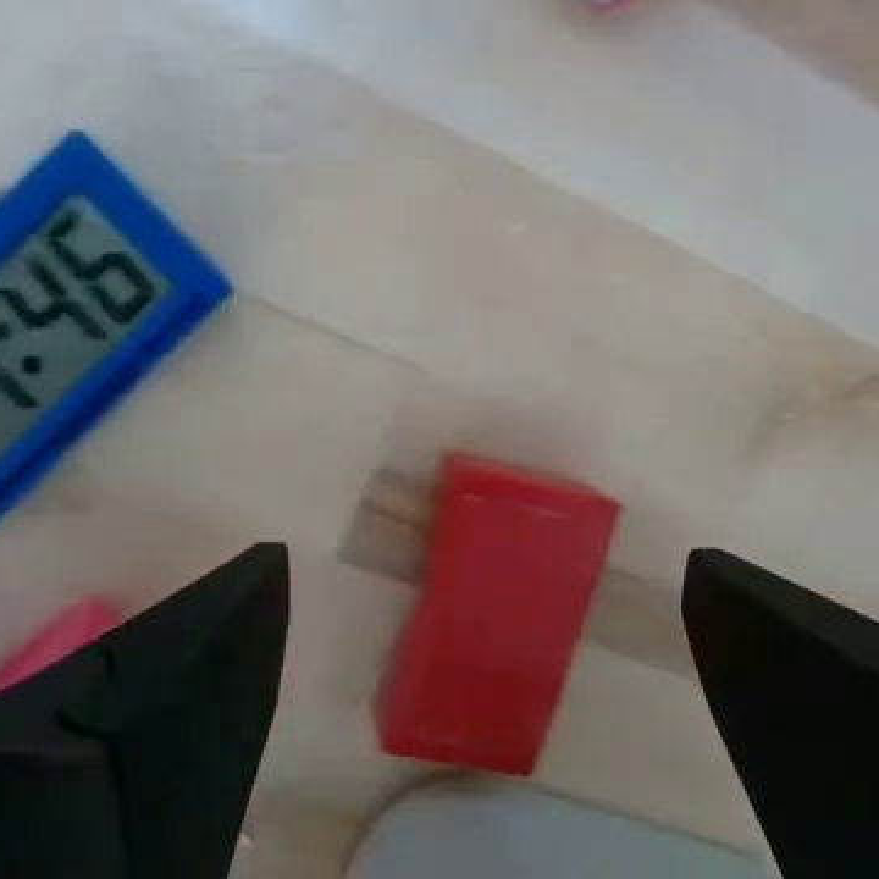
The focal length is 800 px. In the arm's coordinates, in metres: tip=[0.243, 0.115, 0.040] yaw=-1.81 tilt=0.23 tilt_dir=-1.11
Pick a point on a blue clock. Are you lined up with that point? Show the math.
Blue clock: at (18, 328)
Going straight down, the gripper lands at: (432, 494)
Offset right in the picture ~ -0.070 m
Offset up in the picture ~ 0.032 m
Picture right, in the arm's axes = (cos(yaw), sin(yaw)) = (cos(-1.81), sin(-1.81)) = (-0.237, -0.972)
Picture up, in the arm's axes = (-sin(yaw), cos(yaw)) = (0.972, -0.237)
Move = offset right * picture right + offset up * picture up = -0.070 * (-0.237, -0.972) + 0.032 * (0.972, -0.237) = (0.048, 0.060) m
New position = tip + move = (0.243, 0.115) + (0.048, 0.060) = (0.291, 0.175) m
Length of the move = sqrt(0.048**2 + 0.060**2) = 0.077 m
Lined up (within 0.02 m)? 0.077 >= 0.02, so no
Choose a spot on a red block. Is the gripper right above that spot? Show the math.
Red block: at (496, 606)
Going straight down, the gripper lands at: (432, 494)
Offset right in the picture ~ 0.011 m
Offset up in the picture ~ -0.021 m
Picture right, in the arm's axes = (cos(yaw), sin(yaw)) = (cos(-1.81), sin(-1.81)) = (-0.237, -0.972)
Picture up, in the arm's axes = (-sin(yaw), cos(yaw)) = (0.972, -0.237)
Move = offset right * picture right + offset up * picture up = 0.011 * (-0.237, -0.972) + (-0.021) * (0.972, -0.237) = (-0.023, -0.006) m
New position = tip + move = (0.243, 0.115) + (-0.023, -0.006) = (0.220, 0.109) m
Length of the move = sqrt((-0.023)**2 + (-0.006)**2) = 0.024 m
Lined up (within 0.02 m)? 0.024 >= 0.02, so no
